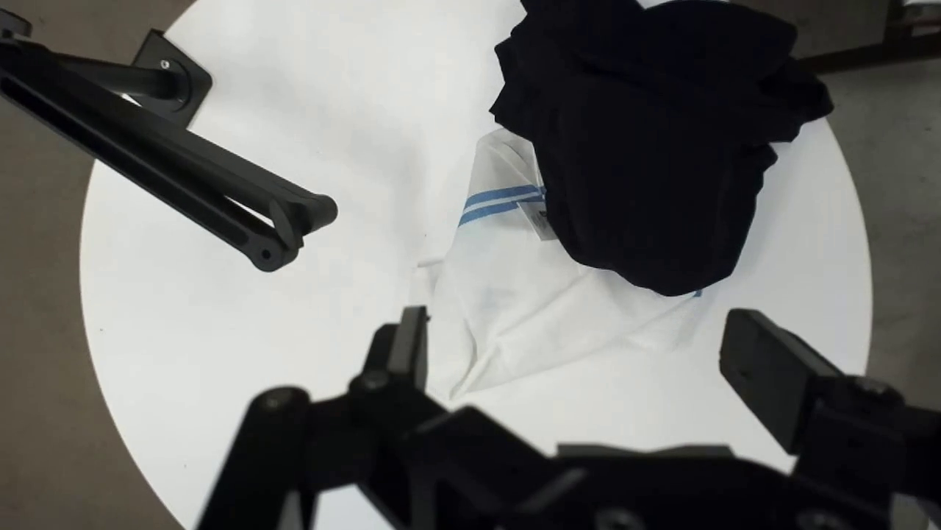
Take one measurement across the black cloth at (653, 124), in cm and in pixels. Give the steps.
True span ≈ 27.6 cm
Opposite edges: (506, 40), (761, 187)
Apparent span = √((761 - 506)² + (187 - 40)²) = 294 px
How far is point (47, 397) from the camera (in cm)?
177.9
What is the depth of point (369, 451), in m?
0.115
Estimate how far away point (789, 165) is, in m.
0.530
